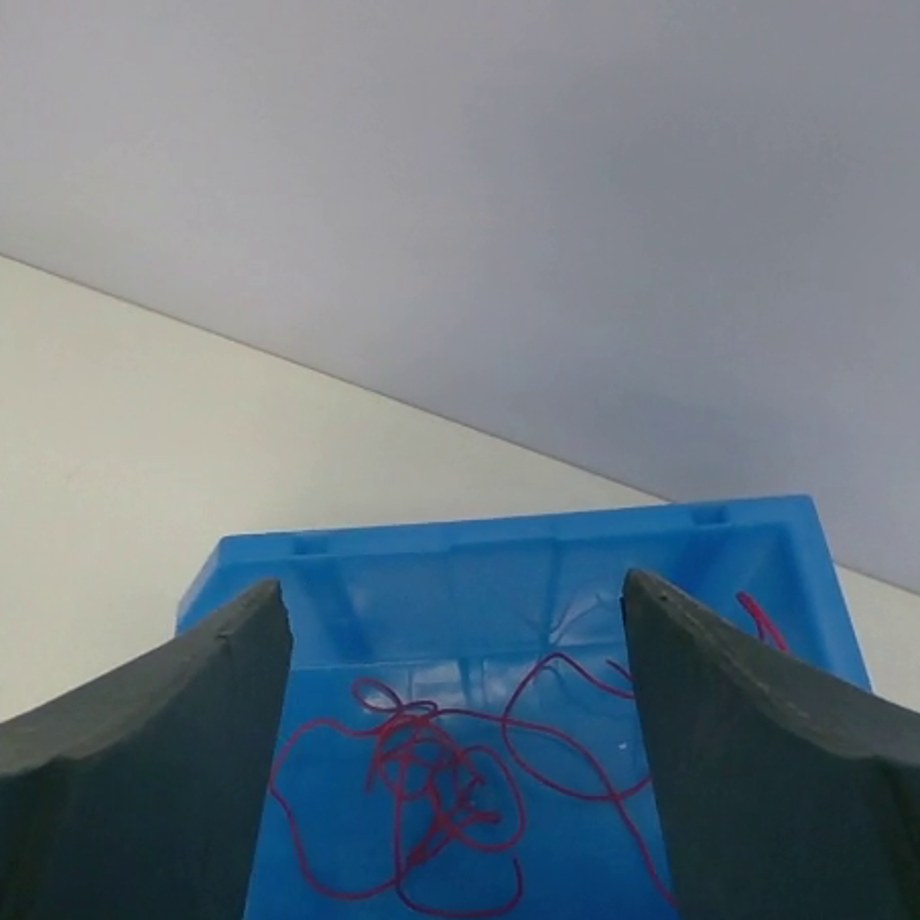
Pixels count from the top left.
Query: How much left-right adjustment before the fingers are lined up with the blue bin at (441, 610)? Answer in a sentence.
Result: The sideways correction needed to align the end effector with the blue bin is 0.7 cm left.
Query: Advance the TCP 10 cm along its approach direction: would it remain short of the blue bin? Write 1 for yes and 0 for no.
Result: 0
